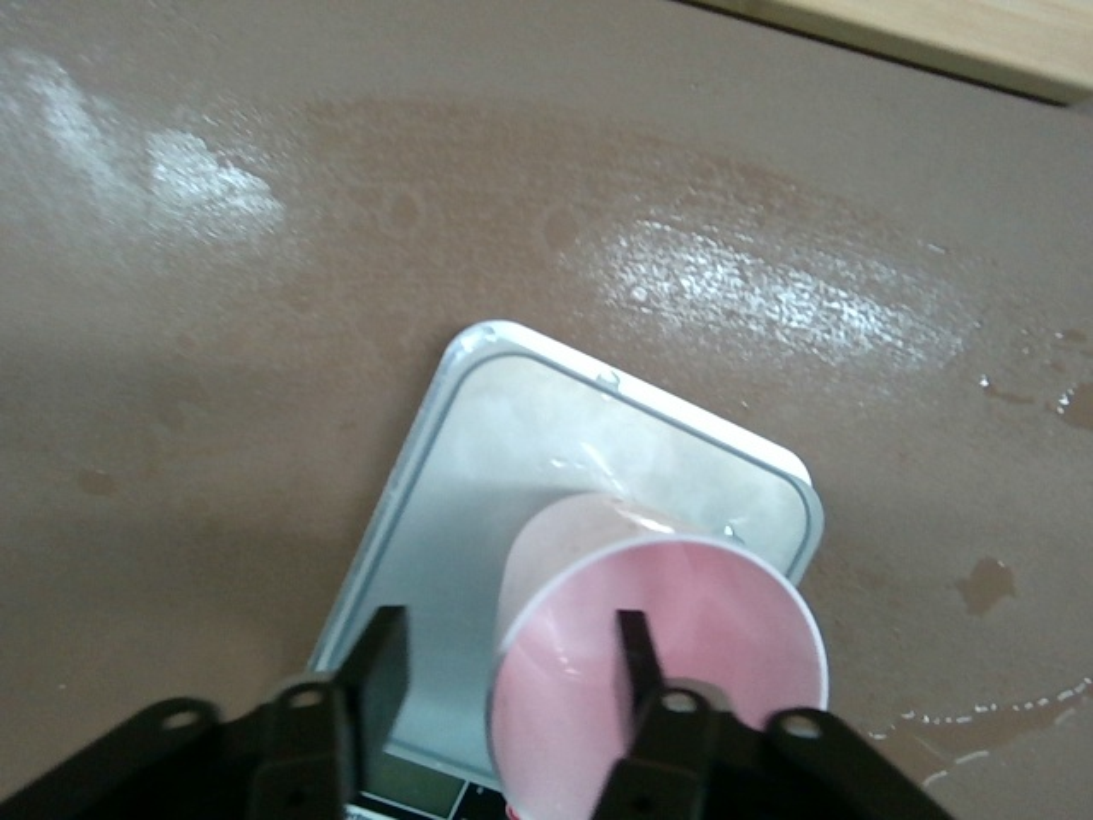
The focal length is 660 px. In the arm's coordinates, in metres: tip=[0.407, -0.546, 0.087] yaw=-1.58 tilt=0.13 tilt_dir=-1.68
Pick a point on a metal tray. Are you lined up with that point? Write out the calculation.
Metal tray: pixel (470, 513)
Going straight down, the gripper lands at: (509, 663)
Error right in the picture ≈ -0.008 m
Error up in the picture ≈ 0.027 m
Picture right, in the arm's axes = (cos(yaw), sin(yaw)) = (cos(-1.58), sin(-1.58)) = (-0.009, -1.000)
Picture up, in the arm's axes = (-sin(yaw), cos(yaw)) = (1.000, -0.009)
Move = error right × picture right + error up × picture up = -0.008 × (-0.009, -1.000) + 0.027 × (1.000, -0.009) = (0.027, 0.008) m
Target = tip + move = (0.407, -0.546) + (0.027, 0.008) = (0.434, -0.538) m
Length of the move = √(0.027² + 0.008²) = 0.028 m
Lined up (within 0.02 m)? 0.028 ≥ 0.02, so no
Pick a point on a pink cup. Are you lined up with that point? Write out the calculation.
Pink cup: pixel (726, 619)
Going straight down, the gripper lands at: (509, 663)
Error right in the picture ≈ 0.064 m
Error up in the picture ≈ 0.000 m
Picture right, in the arm's axes = (cos(yaw), sin(yaw)) = (cos(-1.58), sin(-1.58)) = (-0.009, -1.000)
Picture up, in the arm's axes = (-sin(yaw), cos(yaw)) = (1.000, -0.009)
Move = error right × picture right + error up × picture up = 0.064 × (-0.009, -1.000) + 0.000 × (1.000, -0.009) = (-0.001, -0.064) m
Target = tip + move = (0.407, -0.546) + (-0.001, -0.064) = (0.406, -0.610) m
Length of the move = √((-0.001)² + (-0.064)²) = 0.064 m
Lined up (within 0.02 m)? 0.064 ≥ 0.02, so no
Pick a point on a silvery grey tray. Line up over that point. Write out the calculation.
Silvery grey tray: pixel (513, 427)
Going straight down, the gripper lands at: (509, 663)
Error right in the picture ≈ 0.007 m
Error up in the picture ≈ 0.054 m
Picture right, in the arm's axes = (cos(yaw), sin(yaw)) = (cos(-1.58), sin(-1.58)) = (-0.009, -1.000)
Picture up, in the arm's axes = (-sin(yaw), cos(yaw)) = (1.000, -0.009)
Move = error right × picture right + error up × picture up = 0.007 × (-0.009, -1.000) + 0.054 × (1.000, -0.009) = (0.054, -0.007) m
Target = tip + move = (0.407, -0.546) + (0.054, -0.007) = (0.461, -0.553) m
Length of the move = √(0.054² + (-0.007)²) = 0.054 m
Lined up before the move (within 0.02 m)? 0.054 ≥ 0.02, so no
